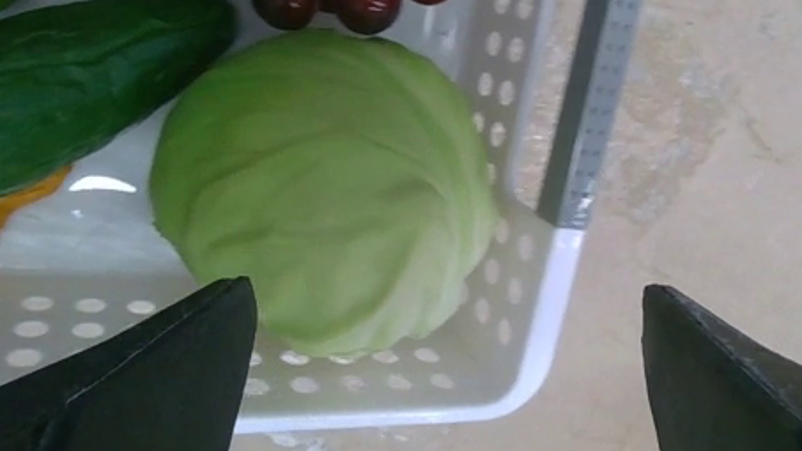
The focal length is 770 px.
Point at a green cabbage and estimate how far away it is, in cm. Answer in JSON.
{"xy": [321, 188], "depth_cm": 18.8}
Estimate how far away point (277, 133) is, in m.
0.190
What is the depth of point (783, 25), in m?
0.352
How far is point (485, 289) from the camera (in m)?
0.255
